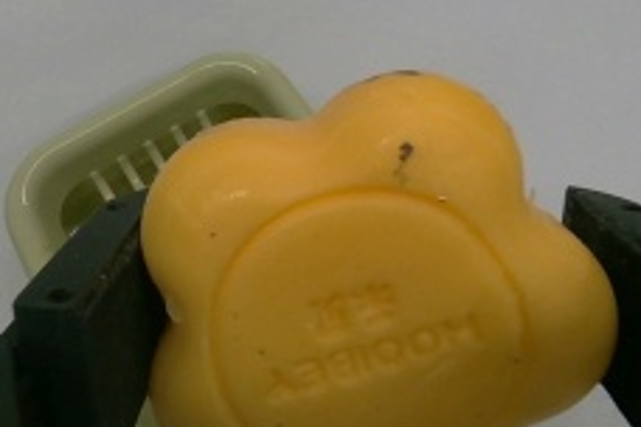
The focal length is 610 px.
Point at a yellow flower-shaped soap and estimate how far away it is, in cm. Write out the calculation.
Pixel: (395, 304)
Endpoints: (173, 314), (608, 290)
Apparent size = sqrt((608 - 173)^2 + (314 - 290)^2) = 436 px
Real size ≈ 5.4 cm
Distance = focal length * real size / apparent size = 610 * 5.4 / 436 = 7.6 cm
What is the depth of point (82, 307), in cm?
6.5
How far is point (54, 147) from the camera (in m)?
0.16
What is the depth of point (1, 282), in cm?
18.3
